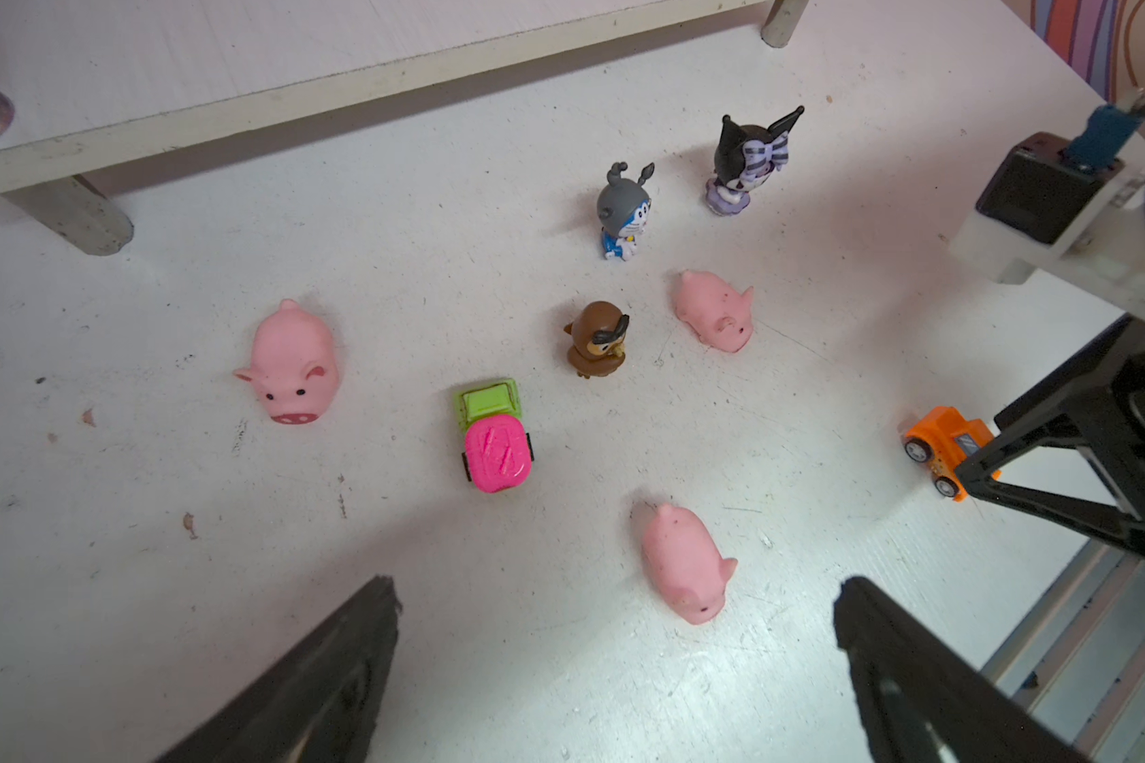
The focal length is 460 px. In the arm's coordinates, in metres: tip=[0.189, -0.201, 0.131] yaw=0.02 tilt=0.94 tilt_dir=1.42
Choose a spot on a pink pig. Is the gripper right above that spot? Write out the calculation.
Pink pig: pixel (292, 376)
Going straight down, the gripper lands at: (555, 594)
Error right in the picture ≈ -0.116 m
Error up in the picture ≈ 0.078 m
Picture right, in the arm's axes = (cos(yaw), sin(yaw)) = (cos(0.02), sin(0.02)) = (1.000, 0.020)
Picture up, in the arm's axes = (-sin(yaw), cos(yaw)) = (-0.020, 1.000)
Move = error right × picture right + error up × picture up = -0.116 × (1.000, 0.020) + 0.078 × (-0.020, 1.000) = (-0.118, 0.076) m
Goal = tip + move = (0.189, -0.201) + (-0.118, 0.076) = (0.071, -0.125) m
Distance to move = √((-0.118)² + 0.076²) = 0.140 m
Lined up (within 0.02 m)? 0.140 ≥ 0.02, so no
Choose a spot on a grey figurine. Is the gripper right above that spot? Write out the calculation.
Grey figurine: pixel (623, 199)
Going straight down, the gripper lands at: (555, 594)
Error right in the picture ≈ 0.022 m
Error up in the picture ≈ 0.174 m
Picture right, in the arm's axes = (cos(yaw), sin(yaw)) = (cos(0.02), sin(0.02)) = (1.000, 0.020)
Picture up, in the arm's axes = (-sin(yaw), cos(yaw)) = (-0.020, 1.000)
Move = error right × picture right + error up × picture up = 0.022 × (1.000, 0.020) + 0.174 × (-0.020, 1.000) = (0.019, 0.174) m
Goal = tip + move = (0.189, -0.201) + (0.019, 0.174) = (0.208, -0.027) m
Distance to move = √(0.019² + 0.174²) = 0.175 m
Lined up (within 0.02 m)? 0.175 ≥ 0.02, so no
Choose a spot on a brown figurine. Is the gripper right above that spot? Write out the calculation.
Brown figurine: pixel (596, 352)
Going straight down, the gripper lands at: (555, 594)
Error right in the picture ≈ 0.011 m
Error up in the picture ≈ 0.095 m
Picture right, in the arm's axes = (cos(yaw), sin(yaw)) = (cos(0.02), sin(0.02)) = (1.000, 0.020)
Picture up, in the arm's axes = (-sin(yaw), cos(yaw)) = (-0.020, 1.000)
Move = error right × picture right + error up × picture up = 0.011 × (1.000, 0.020) + 0.095 × (-0.020, 1.000) = (0.009, 0.095) m
Goal = tip + move = (0.189, -0.201) + (0.009, 0.095) = (0.198, -0.106) m
Distance to move = √(0.009² + 0.095²) = 0.095 m
Lined up (within 0.02 m)? 0.095 ≥ 0.02, so no
